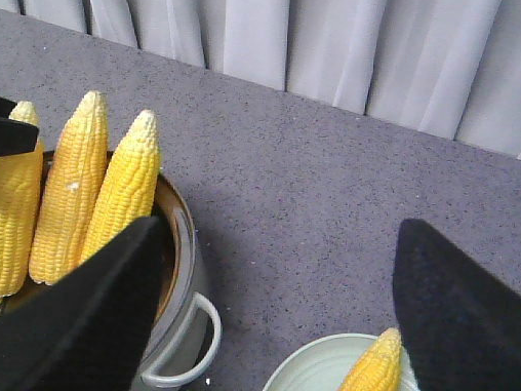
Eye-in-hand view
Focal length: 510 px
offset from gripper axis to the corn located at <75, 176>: left by 175 mm, then down by 126 mm
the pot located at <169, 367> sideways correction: left by 84 mm
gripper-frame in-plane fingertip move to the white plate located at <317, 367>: right by 36 mm, then down by 308 mm
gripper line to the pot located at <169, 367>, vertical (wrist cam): down by 241 mm
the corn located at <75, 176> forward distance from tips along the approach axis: 298 mm
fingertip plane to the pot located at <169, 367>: 200 mm
